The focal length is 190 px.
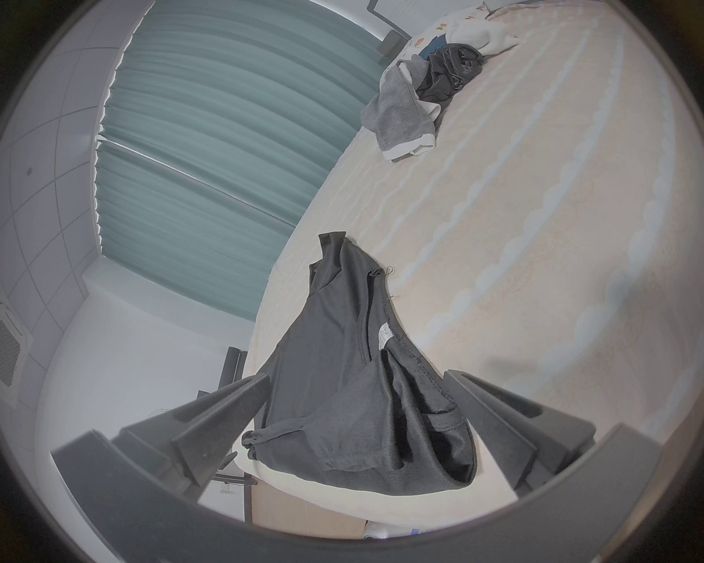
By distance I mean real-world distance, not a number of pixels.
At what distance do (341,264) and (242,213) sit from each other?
5.606ft

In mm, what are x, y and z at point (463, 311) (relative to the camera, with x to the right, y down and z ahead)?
(89, 24, 137)

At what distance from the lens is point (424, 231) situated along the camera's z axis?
0.209 meters

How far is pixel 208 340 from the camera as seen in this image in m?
1.996

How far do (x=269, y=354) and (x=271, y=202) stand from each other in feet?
4.693

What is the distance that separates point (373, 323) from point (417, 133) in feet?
1.050

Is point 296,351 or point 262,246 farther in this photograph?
point 262,246

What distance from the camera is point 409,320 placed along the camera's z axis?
0.181 meters

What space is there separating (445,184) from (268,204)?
1705 millimetres

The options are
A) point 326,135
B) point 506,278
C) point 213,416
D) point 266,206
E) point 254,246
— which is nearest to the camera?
point 213,416

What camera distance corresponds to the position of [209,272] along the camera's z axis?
6.242ft

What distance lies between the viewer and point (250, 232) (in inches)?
67.28

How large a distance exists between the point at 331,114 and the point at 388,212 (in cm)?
145.4

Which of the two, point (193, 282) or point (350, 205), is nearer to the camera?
point (350, 205)

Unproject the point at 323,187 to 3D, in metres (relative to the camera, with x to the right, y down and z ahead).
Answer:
(-0.180, -0.594, 1.124)

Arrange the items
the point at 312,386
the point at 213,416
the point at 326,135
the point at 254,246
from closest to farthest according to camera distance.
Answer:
1. the point at 213,416
2. the point at 312,386
3. the point at 326,135
4. the point at 254,246

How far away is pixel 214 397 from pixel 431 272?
0.189 meters

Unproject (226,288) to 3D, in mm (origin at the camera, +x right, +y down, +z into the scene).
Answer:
(-1566, 90, 2104)

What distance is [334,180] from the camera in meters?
0.877

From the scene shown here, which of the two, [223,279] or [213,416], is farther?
[223,279]

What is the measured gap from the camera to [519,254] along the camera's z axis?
0.363 ft

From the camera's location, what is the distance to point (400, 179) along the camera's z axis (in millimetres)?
303

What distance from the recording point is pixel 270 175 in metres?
1.391
